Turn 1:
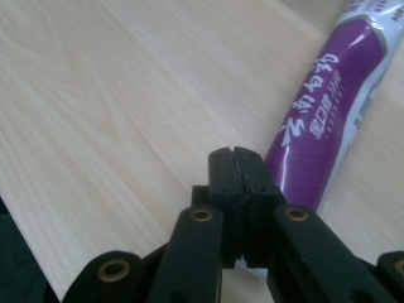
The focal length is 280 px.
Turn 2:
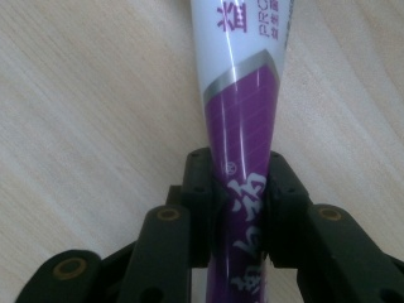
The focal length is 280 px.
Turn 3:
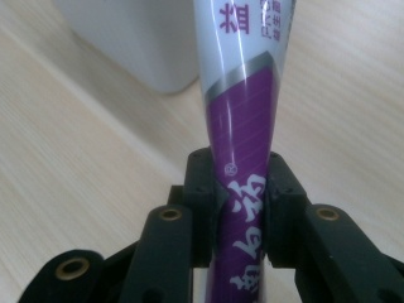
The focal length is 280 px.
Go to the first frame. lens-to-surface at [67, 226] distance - 132 millimeters
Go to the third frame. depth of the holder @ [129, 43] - 176 millimeters
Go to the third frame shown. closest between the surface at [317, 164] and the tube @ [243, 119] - The tube @ [243, 119]
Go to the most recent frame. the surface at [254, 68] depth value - 76 millimeters
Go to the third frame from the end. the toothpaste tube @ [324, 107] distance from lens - 132 millimeters
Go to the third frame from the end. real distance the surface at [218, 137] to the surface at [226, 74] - 41 millimeters
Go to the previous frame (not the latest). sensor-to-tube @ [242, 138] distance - 78 millimeters
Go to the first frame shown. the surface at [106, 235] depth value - 130 millimeters
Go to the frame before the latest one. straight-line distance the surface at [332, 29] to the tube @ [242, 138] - 66 millimeters
